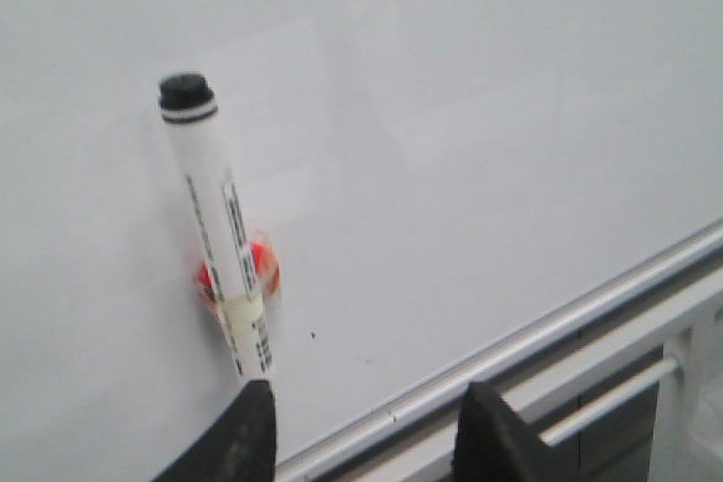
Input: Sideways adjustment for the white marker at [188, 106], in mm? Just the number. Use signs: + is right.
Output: -47
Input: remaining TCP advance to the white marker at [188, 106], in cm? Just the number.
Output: 7
